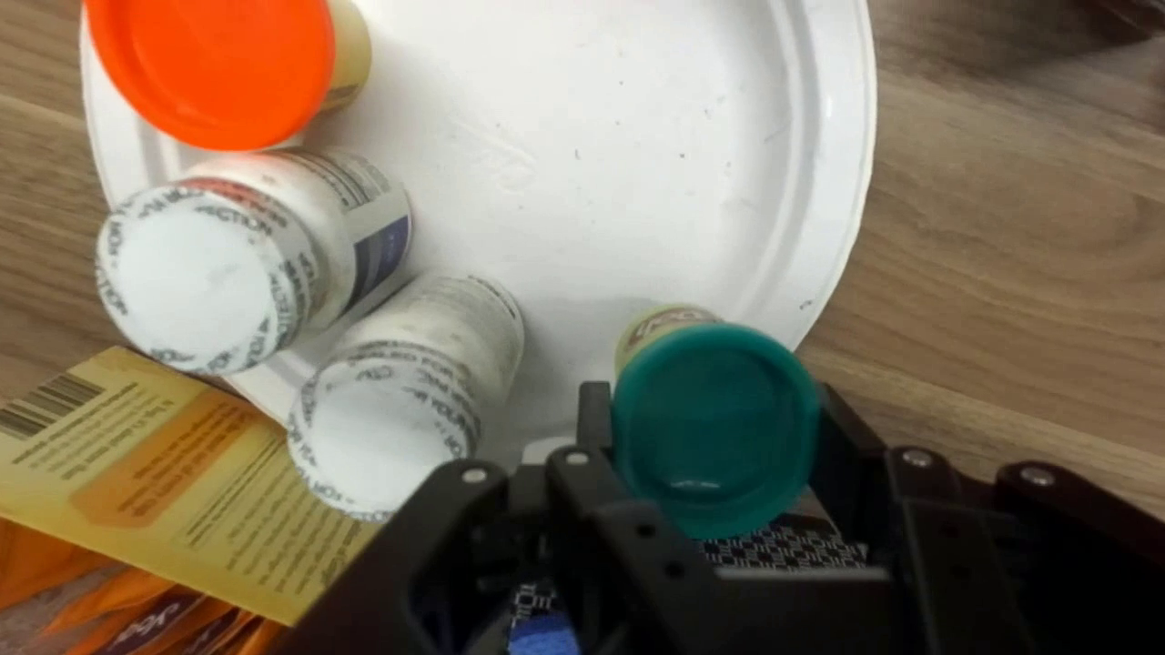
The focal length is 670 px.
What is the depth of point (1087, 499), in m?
0.11
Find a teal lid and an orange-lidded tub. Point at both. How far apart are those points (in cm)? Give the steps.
Teal lid: pixel (711, 446), depth ~ 15.7 cm
Orange-lidded tub: pixel (217, 64), depth ~ 14.7 cm
Difference across the image ~ 14.0 cm
Depth difference = 15.7 - 14.7 = 1.0 cm
Total distance = sqrt(difference across the image**2 + depth difference**2) = sqrt(14.0**2 + 1.0**2) = 14.0 cm
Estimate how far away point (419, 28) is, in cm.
19.4
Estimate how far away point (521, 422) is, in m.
0.23
